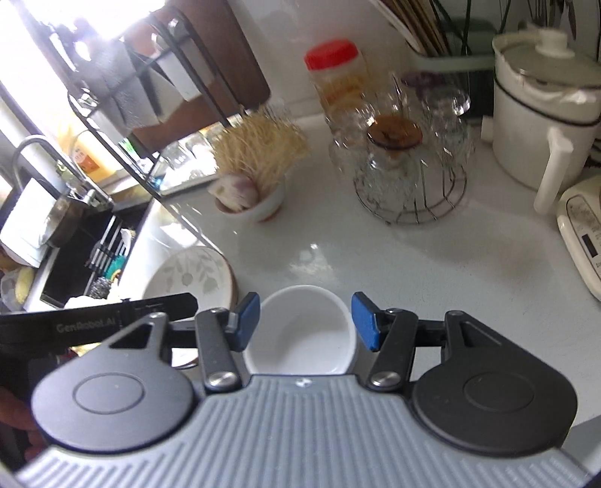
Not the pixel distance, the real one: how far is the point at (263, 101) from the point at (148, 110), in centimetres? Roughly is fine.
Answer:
About 22 centimetres
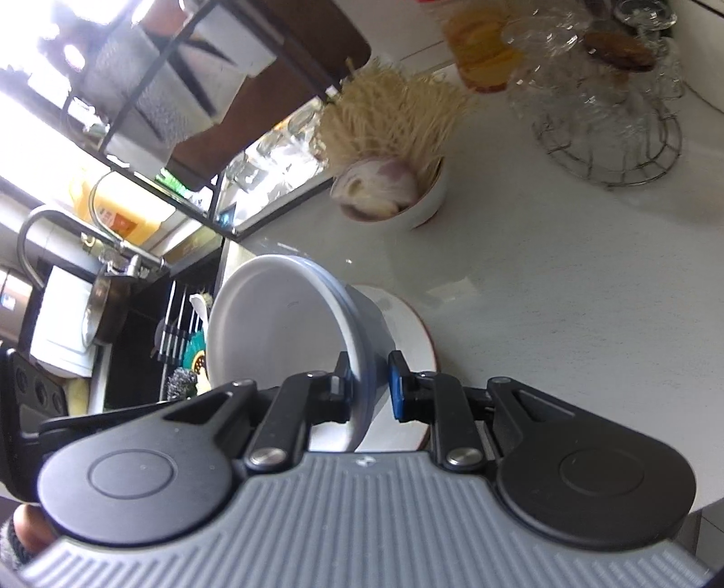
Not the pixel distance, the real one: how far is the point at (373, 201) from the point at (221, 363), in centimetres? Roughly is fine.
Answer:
About 18 centimetres
